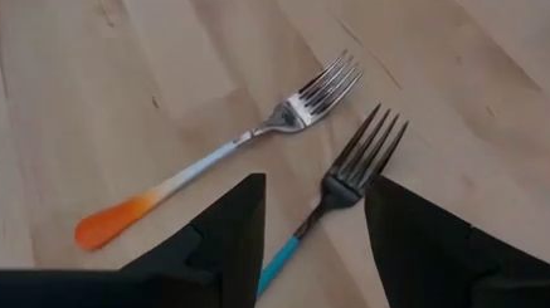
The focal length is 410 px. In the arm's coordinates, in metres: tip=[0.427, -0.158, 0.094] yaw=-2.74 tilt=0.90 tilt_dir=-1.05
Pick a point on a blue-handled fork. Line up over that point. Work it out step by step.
Blue-handled fork: at (336, 196)
Going straight down, the gripper lands at: (339, 271)
Offset right in the picture ≈ 0.001 m
Offset up in the picture ≈ 0.035 m
Picture right, in the arm's axes = (cos(yaw), sin(yaw)) = (cos(-2.74), sin(-2.74)) = (-0.920, -0.391)
Picture up, in the arm's axes = (-sin(yaw), cos(yaw)) = (0.391, -0.920)
Move = offset right · picture right + offset up · picture up = 0.001 · (-0.920, -0.391) + 0.035 · (0.391, -0.920) = (0.013, -0.033) m
Goal = tip + move = (0.427, -0.158) + (0.013, -0.033) = (0.440, -0.191) m
Distance to move = √(0.013² + (-0.033)²) = 0.035 m
Lined up already (within 0.02 m)? 0.035 ≥ 0.02, so no
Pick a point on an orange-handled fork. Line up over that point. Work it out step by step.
Orange-handled fork: at (215, 156)
Going straight down, the gripper lands at: (339, 271)
Offset right in the picture ≈ -0.061 m
Offset up in the picture ≈ 0.058 m
Picture right, in the arm's axes = (cos(yaw), sin(yaw)) = (cos(-2.74), sin(-2.74)) = (-0.920, -0.391)
Picture up, in the arm's axes = (-sin(yaw), cos(yaw)) = (0.391, -0.920)
Move = offset right · picture right + offset up · picture up = -0.061 · (-0.920, -0.391) + 0.058 · (0.391, -0.920) = (0.079, -0.030) m
Goal = tip + move = (0.427, -0.158) + (0.079, -0.030) = (0.506, -0.188) m
Distance to move = √(0.079² + (-0.030)²) = 0.085 m
Lined up already (within 0.02 m)? 0.085 ≥ 0.02, so no
